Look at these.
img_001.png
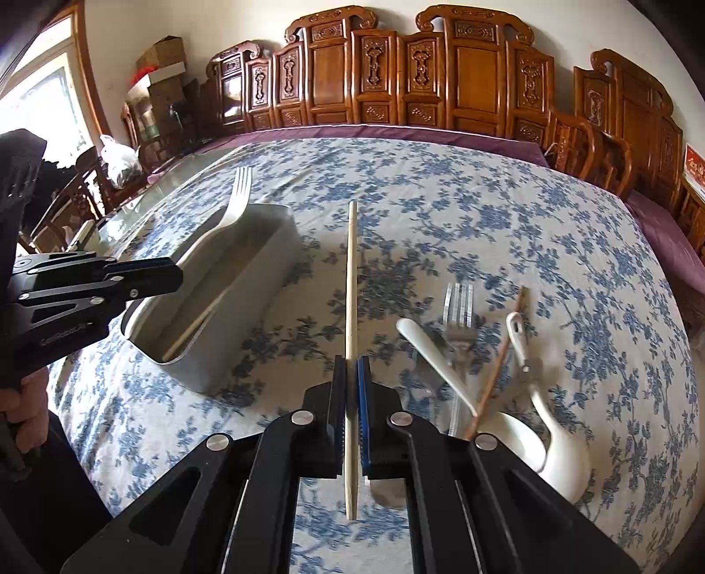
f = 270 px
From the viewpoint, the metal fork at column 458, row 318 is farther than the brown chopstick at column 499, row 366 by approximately 35mm.
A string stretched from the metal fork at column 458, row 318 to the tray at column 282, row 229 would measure 186mm.
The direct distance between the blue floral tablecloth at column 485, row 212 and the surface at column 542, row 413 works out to 272mm.
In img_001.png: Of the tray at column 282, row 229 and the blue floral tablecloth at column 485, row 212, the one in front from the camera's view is the tray.
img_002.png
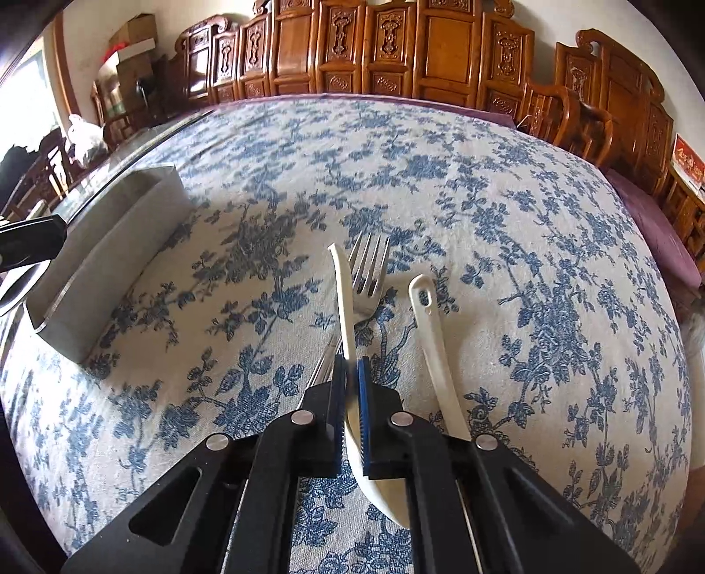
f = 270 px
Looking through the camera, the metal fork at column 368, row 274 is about 178mm away.
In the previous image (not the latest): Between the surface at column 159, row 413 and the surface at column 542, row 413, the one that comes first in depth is the surface at column 542, row 413.
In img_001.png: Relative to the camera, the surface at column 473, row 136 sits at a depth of 870mm.
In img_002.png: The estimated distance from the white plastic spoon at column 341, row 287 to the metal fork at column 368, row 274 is 40mm.
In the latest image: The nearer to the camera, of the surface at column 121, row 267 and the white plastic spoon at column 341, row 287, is the white plastic spoon at column 341, row 287.
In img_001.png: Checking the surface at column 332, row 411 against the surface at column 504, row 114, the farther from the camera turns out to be the surface at column 504, row 114.
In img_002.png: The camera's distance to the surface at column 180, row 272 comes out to 190mm.
